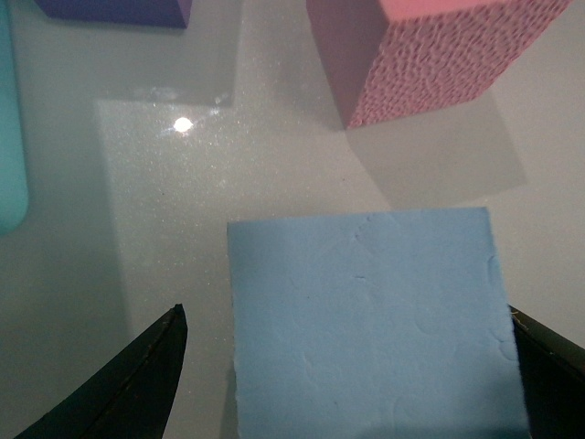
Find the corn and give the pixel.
not visible
